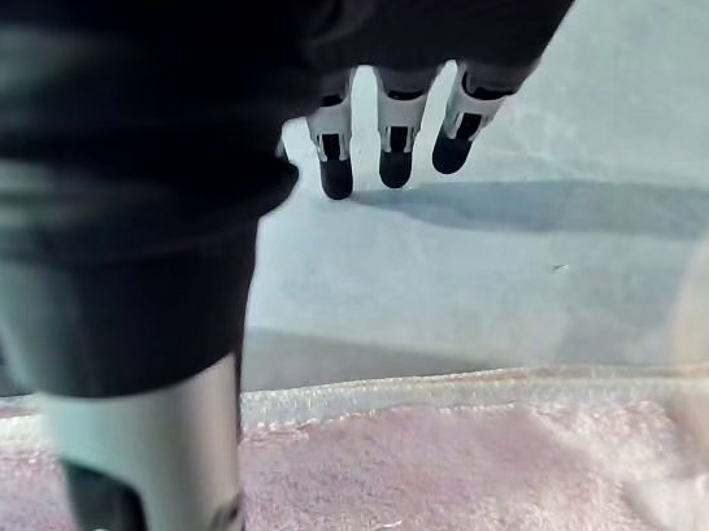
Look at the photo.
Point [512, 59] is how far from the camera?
78 mm
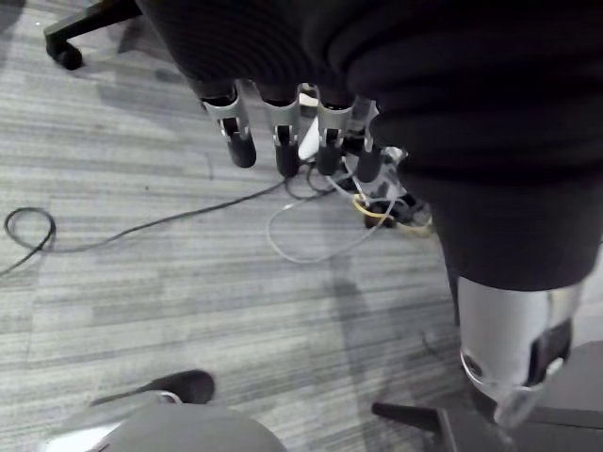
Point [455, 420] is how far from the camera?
397 mm
